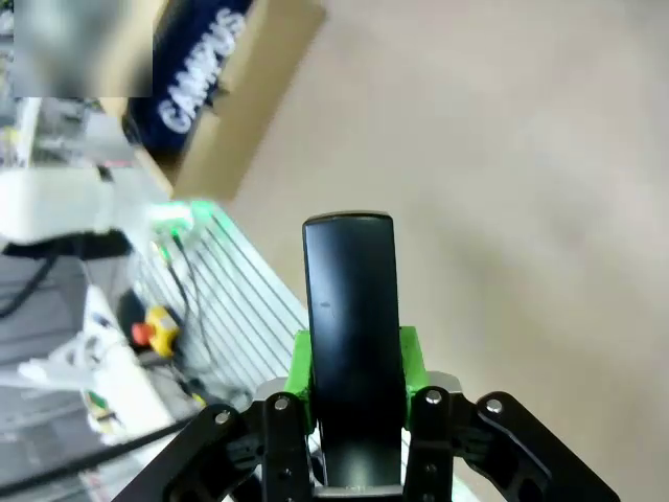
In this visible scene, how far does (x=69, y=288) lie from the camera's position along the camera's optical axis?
3.096 meters

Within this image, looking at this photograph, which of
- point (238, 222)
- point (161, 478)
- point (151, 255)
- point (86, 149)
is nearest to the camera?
point (161, 478)

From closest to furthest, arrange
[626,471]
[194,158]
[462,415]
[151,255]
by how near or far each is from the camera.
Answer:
1. [462,415]
2. [626,471]
3. [194,158]
4. [151,255]

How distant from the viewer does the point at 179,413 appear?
0.752 metres

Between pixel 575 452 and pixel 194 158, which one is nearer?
pixel 575 452

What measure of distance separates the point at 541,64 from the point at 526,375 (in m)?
0.244

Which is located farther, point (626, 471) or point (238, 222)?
point (238, 222)

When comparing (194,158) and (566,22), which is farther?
(194,158)

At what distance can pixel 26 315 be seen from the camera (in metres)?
2.599

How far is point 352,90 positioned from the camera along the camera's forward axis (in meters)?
0.331

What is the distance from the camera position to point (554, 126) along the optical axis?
0.238 meters

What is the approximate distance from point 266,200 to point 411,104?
0.617ft

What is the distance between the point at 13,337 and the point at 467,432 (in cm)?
364.5

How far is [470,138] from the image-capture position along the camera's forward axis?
277 mm

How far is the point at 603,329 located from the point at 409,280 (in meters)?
0.167

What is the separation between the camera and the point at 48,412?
207.4cm

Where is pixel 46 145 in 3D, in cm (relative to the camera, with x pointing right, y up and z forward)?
(-175.5, 68.2, 177.0)

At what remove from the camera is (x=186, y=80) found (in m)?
0.386

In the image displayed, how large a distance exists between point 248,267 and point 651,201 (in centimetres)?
58.8

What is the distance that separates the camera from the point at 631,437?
8.34 inches

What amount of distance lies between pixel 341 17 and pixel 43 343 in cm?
357.1

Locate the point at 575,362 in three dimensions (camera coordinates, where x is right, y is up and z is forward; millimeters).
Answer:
(184, -80, 243)

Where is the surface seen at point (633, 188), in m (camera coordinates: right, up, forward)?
(0.213, 0.049, 0.208)
